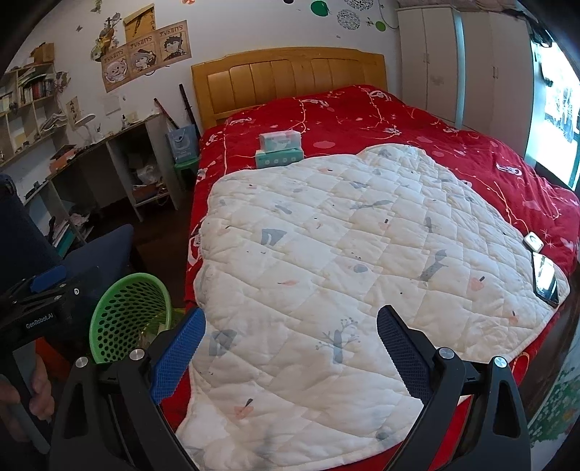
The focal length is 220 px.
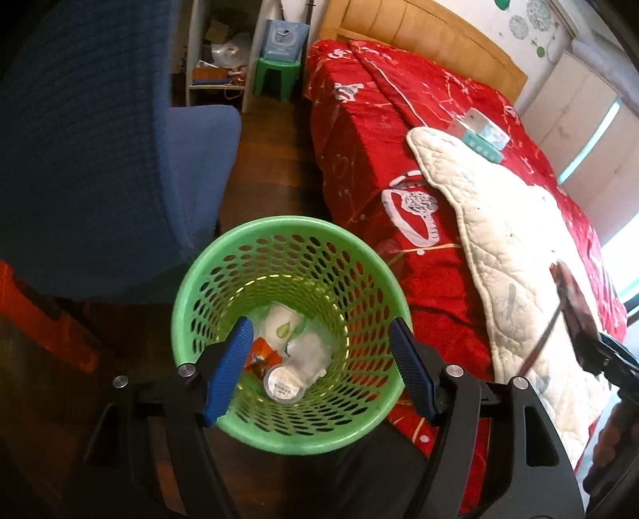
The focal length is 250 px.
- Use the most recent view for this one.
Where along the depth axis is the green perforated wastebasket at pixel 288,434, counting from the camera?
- 21.1 cm.
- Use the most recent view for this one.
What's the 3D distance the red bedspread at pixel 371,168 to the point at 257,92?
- 131.7 cm.
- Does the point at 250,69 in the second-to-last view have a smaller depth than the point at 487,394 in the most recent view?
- No.
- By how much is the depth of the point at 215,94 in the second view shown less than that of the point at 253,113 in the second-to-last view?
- 24.4 cm.
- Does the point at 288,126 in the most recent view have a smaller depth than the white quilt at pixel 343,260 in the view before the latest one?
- No.
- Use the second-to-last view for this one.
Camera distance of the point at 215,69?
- 128.1 cm.
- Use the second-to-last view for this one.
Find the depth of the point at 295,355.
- 23.2 cm.
